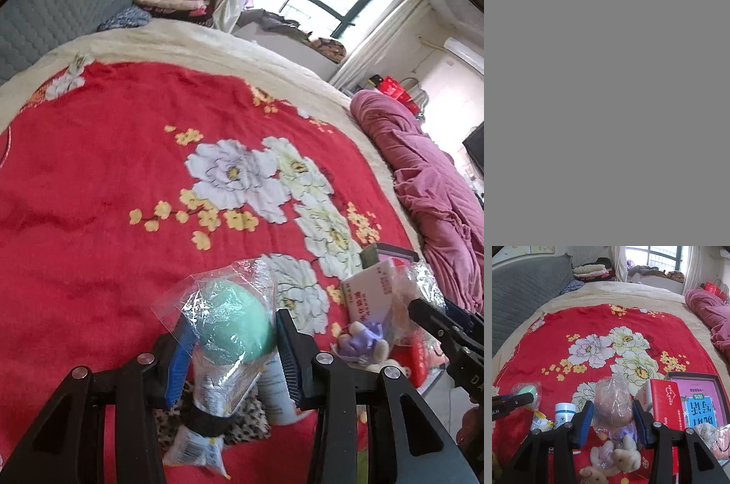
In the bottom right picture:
Seen from the camera, the beige round bed @ [632, 292] lies at a depth of ninety-two centimetres.
From the viewpoint of this photo, the surface at [547, 326] is forty-eight centimetres away.
Of the surface at [652, 351] and the surface at [615, 396], the one sitting further away is the surface at [652, 351].
From the viewpoint of this photo, the surface at [595, 444] is nineteen centimetres away.
Along the camera's viewing axis, the surface at [694, 342] is forty-one centimetres out.
The estimated depth of the surface at [598, 284] from the camera is one hundred fifteen centimetres.
The camera depth at the surface at [638, 361] is thirty-three centimetres.
